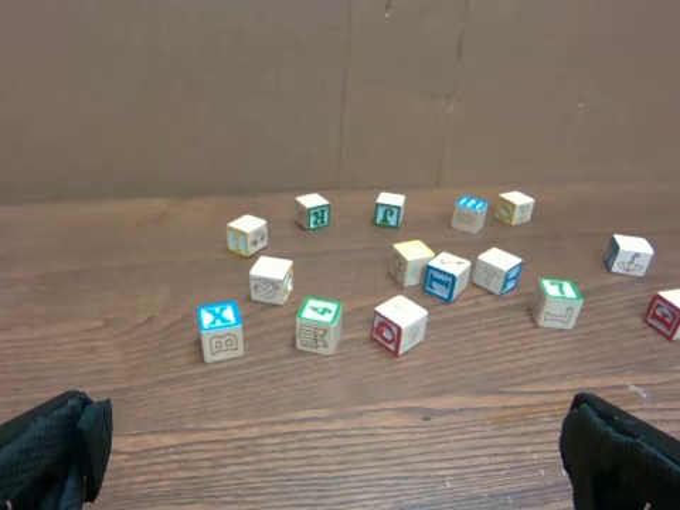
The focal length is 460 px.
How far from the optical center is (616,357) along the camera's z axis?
37.1cm

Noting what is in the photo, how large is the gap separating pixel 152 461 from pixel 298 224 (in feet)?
1.072

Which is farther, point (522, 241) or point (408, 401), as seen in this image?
point (522, 241)

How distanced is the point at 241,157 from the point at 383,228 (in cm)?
21.4

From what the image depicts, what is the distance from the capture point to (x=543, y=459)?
0.940ft

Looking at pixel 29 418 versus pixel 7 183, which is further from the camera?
pixel 7 183

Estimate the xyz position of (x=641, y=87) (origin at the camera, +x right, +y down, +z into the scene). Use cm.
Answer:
(42.6, -23.8, 66.7)

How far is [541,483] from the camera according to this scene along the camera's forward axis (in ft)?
0.893

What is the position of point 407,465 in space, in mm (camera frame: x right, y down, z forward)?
(40, 126, 277)

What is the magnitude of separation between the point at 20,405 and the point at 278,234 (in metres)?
0.295

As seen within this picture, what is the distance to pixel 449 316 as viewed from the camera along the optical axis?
406mm

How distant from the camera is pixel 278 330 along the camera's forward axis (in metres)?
0.375

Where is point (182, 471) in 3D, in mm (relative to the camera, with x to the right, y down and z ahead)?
(-92, 126, 262)

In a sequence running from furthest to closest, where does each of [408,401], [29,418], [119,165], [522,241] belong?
1. [119,165]
2. [522,241]
3. [408,401]
4. [29,418]

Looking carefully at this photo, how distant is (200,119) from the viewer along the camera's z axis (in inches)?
22.44

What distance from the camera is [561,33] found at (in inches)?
23.77

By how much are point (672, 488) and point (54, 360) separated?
1.225 ft

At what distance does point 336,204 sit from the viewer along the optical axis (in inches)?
23.60

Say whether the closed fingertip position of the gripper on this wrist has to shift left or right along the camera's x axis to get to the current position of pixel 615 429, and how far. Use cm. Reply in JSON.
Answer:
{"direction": "right", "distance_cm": 5.2}

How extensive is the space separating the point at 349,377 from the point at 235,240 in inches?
8.07

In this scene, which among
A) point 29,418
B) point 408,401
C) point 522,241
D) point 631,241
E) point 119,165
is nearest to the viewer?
point 29,418

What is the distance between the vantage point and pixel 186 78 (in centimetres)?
54.4

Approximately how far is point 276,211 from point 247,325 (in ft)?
0.735

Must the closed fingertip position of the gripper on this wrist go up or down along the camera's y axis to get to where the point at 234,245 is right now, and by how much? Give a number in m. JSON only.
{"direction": "up", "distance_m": 0.044}

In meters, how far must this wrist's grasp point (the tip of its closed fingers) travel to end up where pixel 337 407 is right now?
0.227

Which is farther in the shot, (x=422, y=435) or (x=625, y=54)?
(x=625, y=54)

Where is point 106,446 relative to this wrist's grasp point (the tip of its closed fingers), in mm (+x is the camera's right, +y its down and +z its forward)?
(-46, 8, 3)
